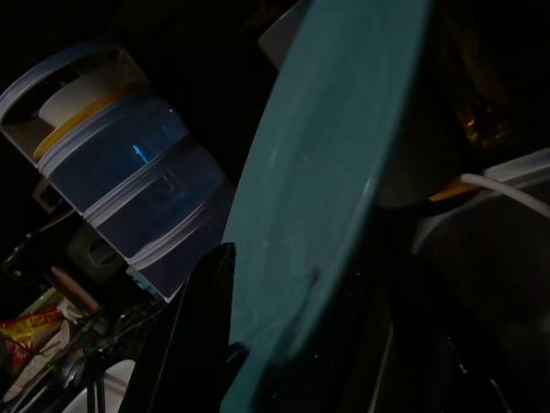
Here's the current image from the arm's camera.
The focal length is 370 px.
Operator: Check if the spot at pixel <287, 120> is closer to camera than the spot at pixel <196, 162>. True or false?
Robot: True
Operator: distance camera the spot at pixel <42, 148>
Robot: ~22 inches
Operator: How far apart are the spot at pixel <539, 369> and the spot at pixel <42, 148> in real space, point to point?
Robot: ~27 inches
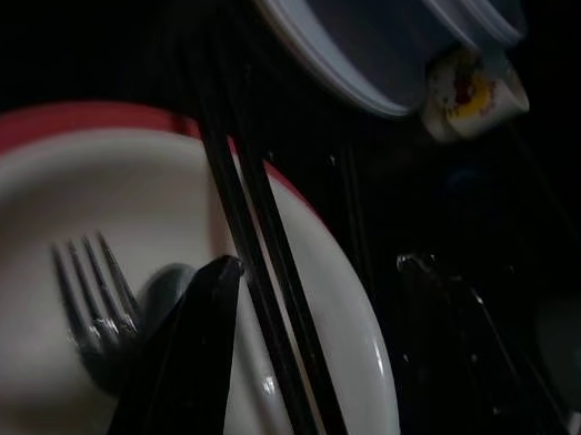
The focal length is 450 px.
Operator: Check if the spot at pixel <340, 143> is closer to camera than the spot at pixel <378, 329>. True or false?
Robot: False
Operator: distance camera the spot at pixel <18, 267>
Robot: ~4 inches
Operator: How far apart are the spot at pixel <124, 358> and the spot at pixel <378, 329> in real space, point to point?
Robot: ~4 inches
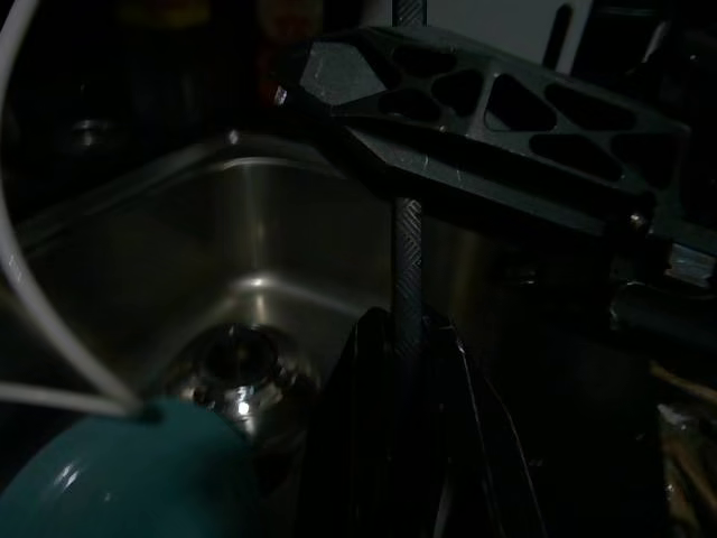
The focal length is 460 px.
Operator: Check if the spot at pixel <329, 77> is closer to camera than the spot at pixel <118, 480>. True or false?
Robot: True
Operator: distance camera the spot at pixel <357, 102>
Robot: ~3 inches
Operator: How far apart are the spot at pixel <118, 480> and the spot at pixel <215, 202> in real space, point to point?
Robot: ~11 inches
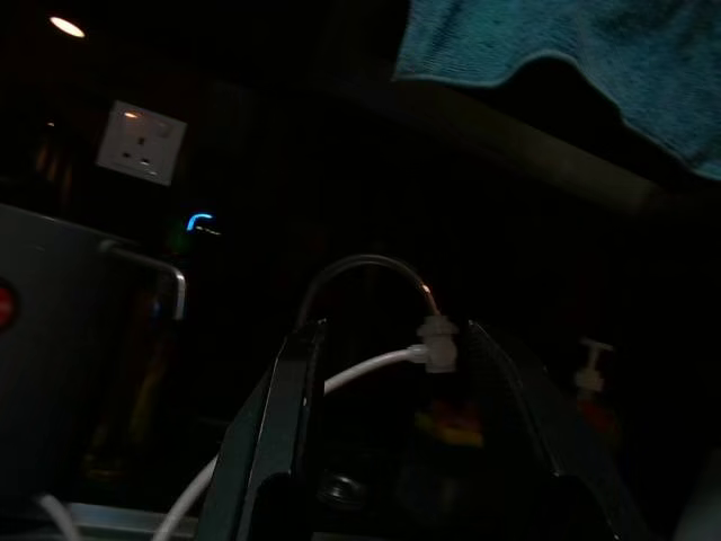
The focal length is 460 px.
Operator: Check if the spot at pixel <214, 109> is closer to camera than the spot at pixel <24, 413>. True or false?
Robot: False
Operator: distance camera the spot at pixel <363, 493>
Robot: ~22 inches
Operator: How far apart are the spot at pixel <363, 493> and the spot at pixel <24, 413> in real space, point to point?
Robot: ~15 inches
